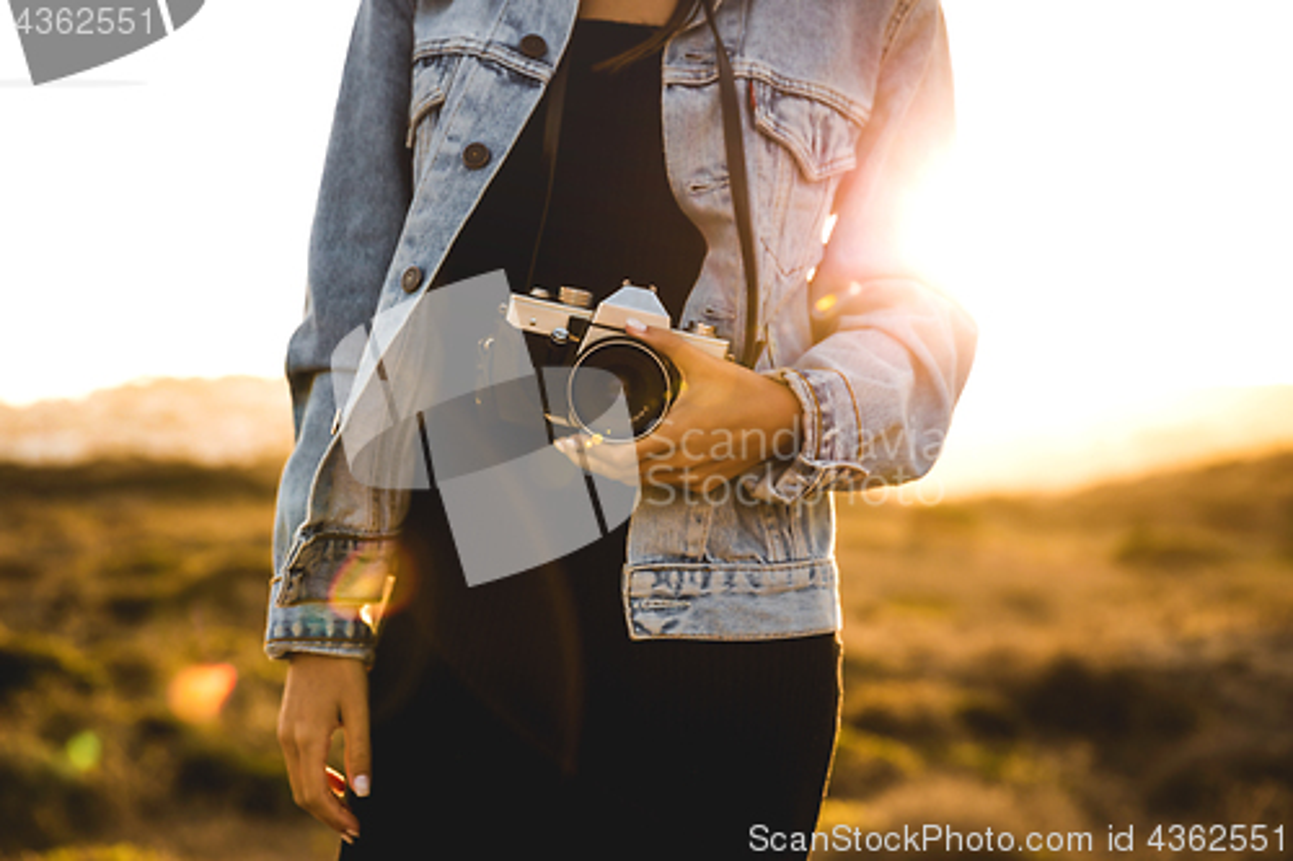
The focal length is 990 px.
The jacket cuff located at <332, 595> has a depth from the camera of 0.624 meters.
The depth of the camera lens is 0.597 meters.
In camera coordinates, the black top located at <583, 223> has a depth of 0.642 meters.
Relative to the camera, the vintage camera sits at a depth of 0.594 meters.
